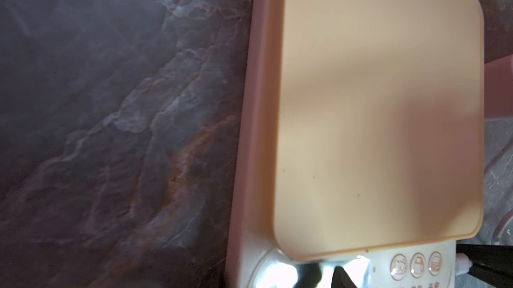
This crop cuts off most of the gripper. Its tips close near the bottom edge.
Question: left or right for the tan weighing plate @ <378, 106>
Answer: right

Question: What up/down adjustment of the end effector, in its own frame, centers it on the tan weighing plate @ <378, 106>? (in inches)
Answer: 2.3 in up

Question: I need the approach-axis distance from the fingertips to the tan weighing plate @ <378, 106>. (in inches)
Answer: about 1.5 in

